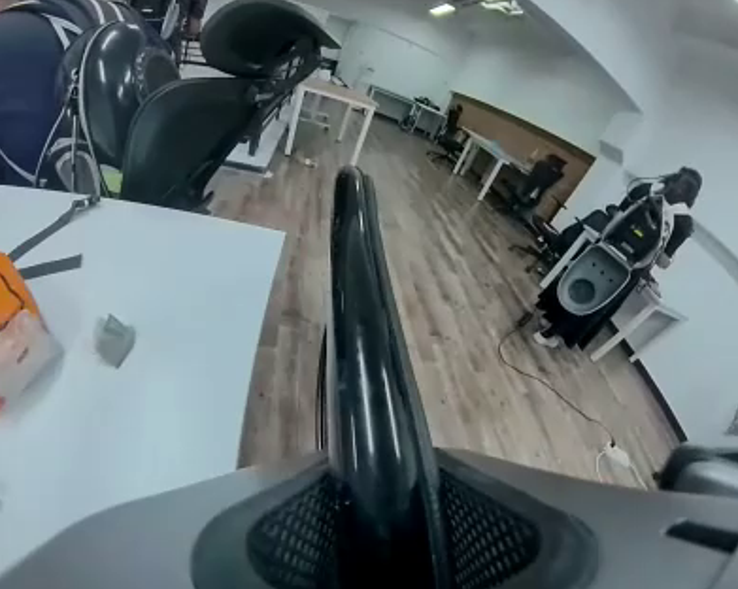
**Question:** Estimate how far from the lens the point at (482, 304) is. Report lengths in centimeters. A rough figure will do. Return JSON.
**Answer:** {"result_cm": 196}

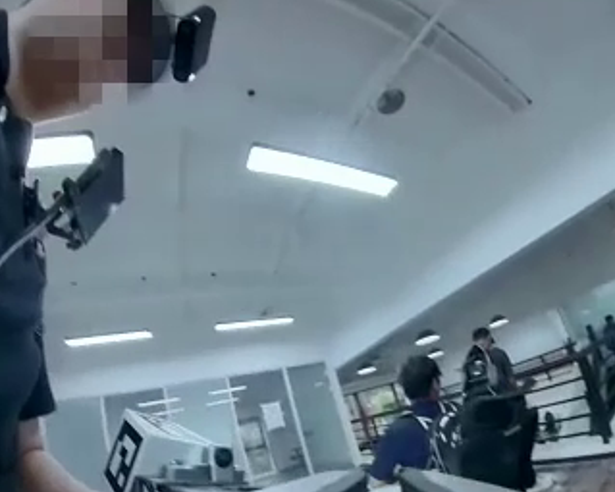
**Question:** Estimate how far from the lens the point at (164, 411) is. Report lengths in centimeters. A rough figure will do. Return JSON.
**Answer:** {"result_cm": 425}

